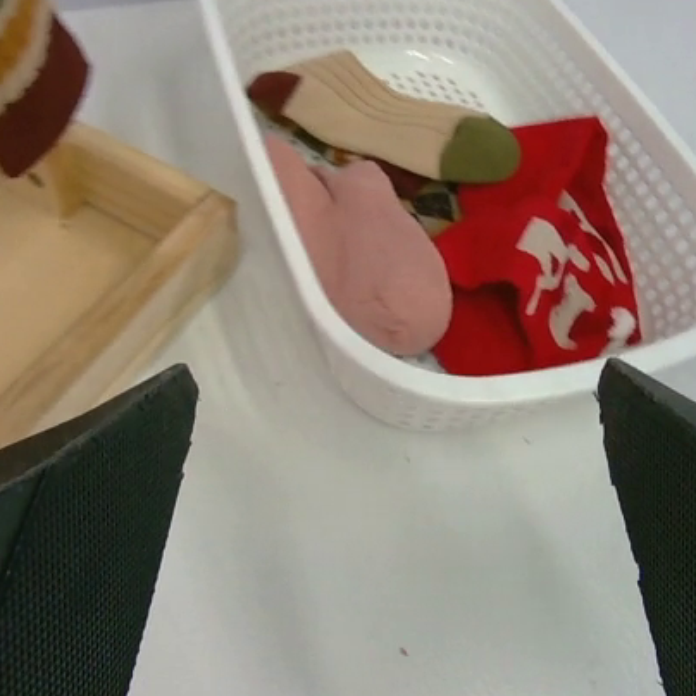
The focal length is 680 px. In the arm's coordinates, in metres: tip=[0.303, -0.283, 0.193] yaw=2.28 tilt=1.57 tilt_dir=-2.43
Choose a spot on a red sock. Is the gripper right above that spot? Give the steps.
Red sock: at (533, 255)
Going straight down, the gripper lands at: (323, 602)
Offset right in the image: about 0.089 m
Offset up in the image: about 0.150 m
Image right, in the arm's axes = (cos(yaw), sin(yaw)) = (cos(2.28), sin(2.28)) = (-0.651, 0.759)
Image up, in the arm's axes = (-sin(yaw), cos(yaw)) = (-0.759, -0.651)
Move = offset right * image right + offset up * image up = 0.089 * (-0.651, 0.759) + 0.150 * (-0.759, -0.651) = (-0.172, -0.030) m
Target = tip + move = (0.303, -0.283) + (-0.172, -0.030) = (0.131, -0.313) m
Distance to move = sqrt((-0.172)^2 + (-0.030)^2) = 0.175 m
Lined up (within 0.02 m)? 0.175 >= 0.02, so no
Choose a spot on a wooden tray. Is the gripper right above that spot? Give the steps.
Wooden tray: at (4, 304)
Going straight down, the gripper lands at: (323, 602)
Offset right in the image: about -0.173 m
Offset up in the image: about 0.131 m
Image right, in the arm's axes = (cos(yaw), sin(yaw)) = (cos(2.28), sin(2.28)) = (-0.651, 0.759)
Image up, in the arm's axes = (-sin(yaw), cos(yaw)) = (-0.759, -0.651)
Move = offset right * image right + offset up * image up = -0.173 * (-0.651, 0.759) + 0.131 * (-0.759, -0.651) = (0.013, -0.217) m
Target = tip + move = (0.303, -0.283) + (0.013, -0.217) = (0.316, -0.500) m
Distance to move = sqrt(0.013^2 + (-0.217)^2) = 0.217 m
Lined up (within 0.02 m)? 0.217 >= 0.02, so no
